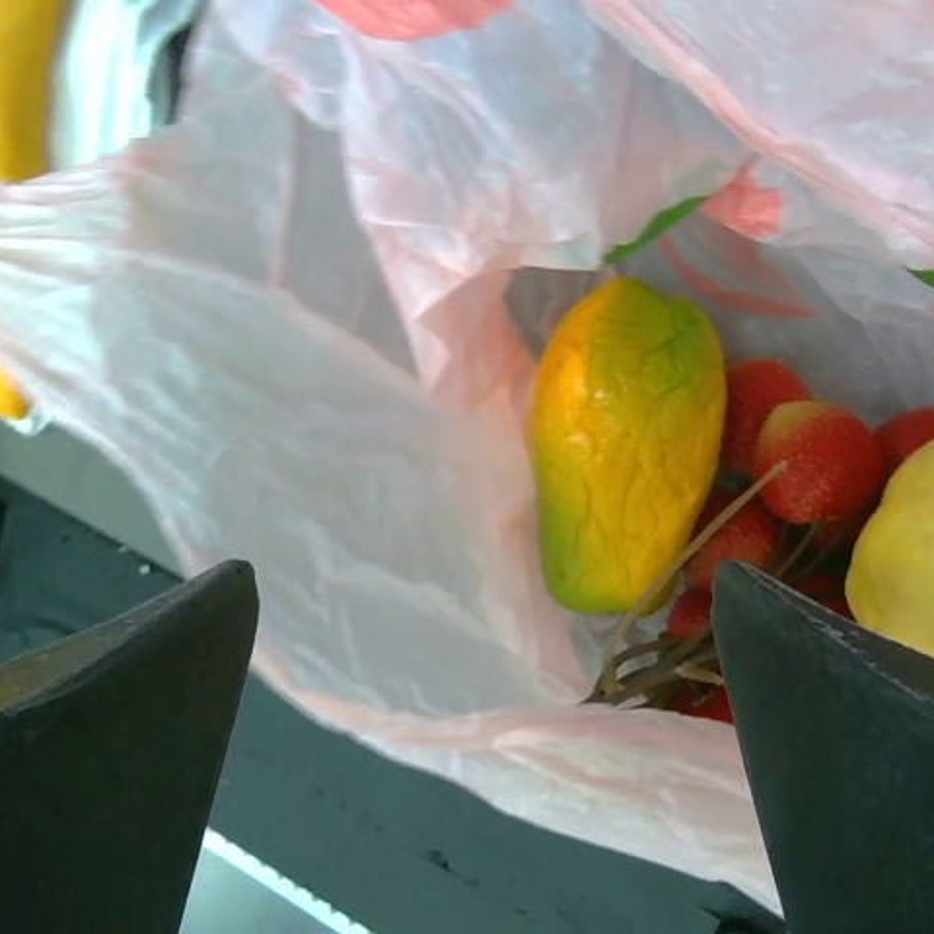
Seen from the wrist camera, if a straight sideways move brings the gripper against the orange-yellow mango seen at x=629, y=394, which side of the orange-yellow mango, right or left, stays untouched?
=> right
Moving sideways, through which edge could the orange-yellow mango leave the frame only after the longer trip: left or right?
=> left
